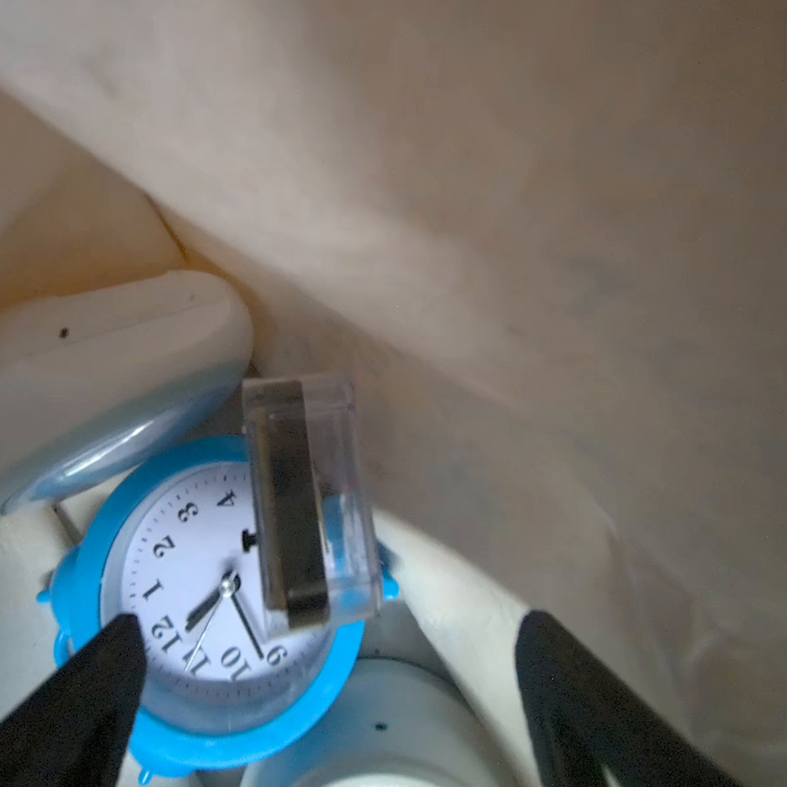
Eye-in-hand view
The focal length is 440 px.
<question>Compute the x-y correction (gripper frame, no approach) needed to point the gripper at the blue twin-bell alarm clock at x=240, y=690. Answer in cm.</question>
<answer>3.3 centimeters to the left, 8.0 centimeters down.</answer>
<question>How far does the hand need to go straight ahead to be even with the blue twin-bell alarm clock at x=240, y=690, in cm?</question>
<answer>3.7 centimeters.</answer>
